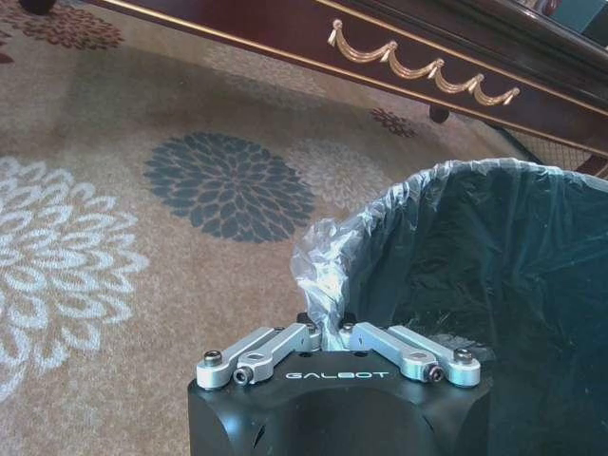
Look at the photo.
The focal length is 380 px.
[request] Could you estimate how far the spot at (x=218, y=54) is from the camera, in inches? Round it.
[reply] 53 in
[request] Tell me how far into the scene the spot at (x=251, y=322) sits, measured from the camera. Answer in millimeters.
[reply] 605 mm
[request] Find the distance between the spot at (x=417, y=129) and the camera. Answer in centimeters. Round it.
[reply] 157 cm
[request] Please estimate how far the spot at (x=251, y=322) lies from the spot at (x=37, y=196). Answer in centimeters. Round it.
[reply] 42 cm
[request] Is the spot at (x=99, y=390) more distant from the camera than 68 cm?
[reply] no
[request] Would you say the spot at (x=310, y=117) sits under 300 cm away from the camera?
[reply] yes
